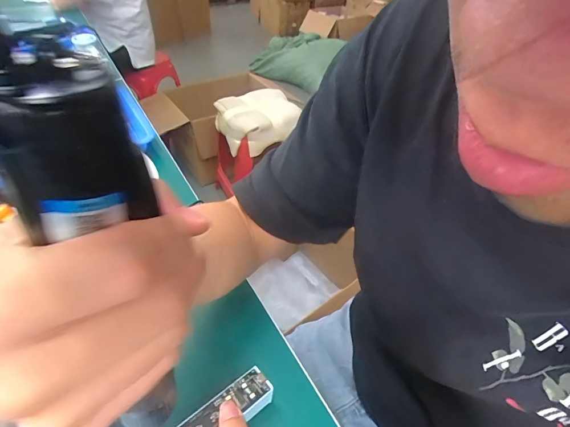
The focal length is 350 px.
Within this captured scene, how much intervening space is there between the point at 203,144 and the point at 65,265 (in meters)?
1.59

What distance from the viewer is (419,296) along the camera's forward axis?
0.32m

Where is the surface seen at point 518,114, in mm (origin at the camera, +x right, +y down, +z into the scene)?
(55, -23, 83)

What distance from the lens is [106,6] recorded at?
1.36 metres

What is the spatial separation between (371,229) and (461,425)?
0.21 meters

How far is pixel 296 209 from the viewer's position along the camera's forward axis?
322 mm

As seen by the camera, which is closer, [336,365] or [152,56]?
[336,365]

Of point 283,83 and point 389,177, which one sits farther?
point 283,83

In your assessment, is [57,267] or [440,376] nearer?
[57,267]

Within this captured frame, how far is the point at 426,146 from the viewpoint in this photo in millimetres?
265

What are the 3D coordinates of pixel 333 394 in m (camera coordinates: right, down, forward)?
(0.067, 0.250, 0.485)

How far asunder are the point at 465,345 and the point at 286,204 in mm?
194

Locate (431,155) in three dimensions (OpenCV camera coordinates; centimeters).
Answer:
(11.0, -4.3, 26.4)

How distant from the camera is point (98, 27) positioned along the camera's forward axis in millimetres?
1375

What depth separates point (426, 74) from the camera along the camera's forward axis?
0.835 ft

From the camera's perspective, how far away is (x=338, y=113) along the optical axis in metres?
0.29

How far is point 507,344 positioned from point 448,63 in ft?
0.70

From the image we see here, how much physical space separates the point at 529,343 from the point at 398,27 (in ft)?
0.82

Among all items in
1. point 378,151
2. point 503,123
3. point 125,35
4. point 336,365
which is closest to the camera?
point 503,123

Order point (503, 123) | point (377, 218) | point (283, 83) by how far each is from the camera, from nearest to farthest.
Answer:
point (503, 123) → point (377, 218) → point (283, 83)

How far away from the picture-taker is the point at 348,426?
0.45 meters

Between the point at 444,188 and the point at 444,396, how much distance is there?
0.22m

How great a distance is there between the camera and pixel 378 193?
0.30 meters
